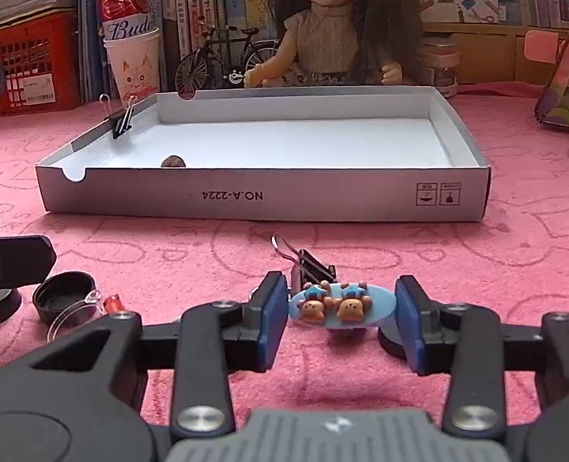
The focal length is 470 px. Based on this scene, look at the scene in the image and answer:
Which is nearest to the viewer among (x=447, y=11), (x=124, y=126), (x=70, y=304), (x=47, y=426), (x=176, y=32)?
(x=47, y=426)

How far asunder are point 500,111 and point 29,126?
616 mm

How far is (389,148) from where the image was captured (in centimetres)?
38.8

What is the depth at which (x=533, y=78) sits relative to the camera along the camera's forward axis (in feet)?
1.801

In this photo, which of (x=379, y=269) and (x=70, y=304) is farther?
(x=379, y=269)

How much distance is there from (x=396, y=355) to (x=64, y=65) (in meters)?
0.645

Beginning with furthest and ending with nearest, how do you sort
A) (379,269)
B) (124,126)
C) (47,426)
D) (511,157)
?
1. (124,126)
2. (511,157)
3. (379,269)
4. (47,426)

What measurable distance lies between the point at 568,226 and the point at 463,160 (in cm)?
9.5

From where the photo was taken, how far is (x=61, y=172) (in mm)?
295

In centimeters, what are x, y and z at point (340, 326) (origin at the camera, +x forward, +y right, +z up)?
(14.5, 1.7, -3.0)

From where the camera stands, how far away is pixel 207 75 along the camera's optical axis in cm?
62.5

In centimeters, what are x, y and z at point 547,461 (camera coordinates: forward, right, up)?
(4.6, 3.0, -2.9)

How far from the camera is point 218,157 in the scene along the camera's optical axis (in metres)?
0.395

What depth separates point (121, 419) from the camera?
5.9 centimetres

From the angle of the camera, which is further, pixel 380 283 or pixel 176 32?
pixel 176 32

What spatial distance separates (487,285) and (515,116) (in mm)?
330

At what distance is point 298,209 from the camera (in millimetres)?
281

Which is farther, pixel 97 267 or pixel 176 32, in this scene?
pixel 176 32

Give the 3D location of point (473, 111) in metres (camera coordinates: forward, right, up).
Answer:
(0.493, 0.215, 0.135)

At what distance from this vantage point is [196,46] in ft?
2.085

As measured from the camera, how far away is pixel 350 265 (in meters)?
0.243

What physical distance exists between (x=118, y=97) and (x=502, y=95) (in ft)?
1.803

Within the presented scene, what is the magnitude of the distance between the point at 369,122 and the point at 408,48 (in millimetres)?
117
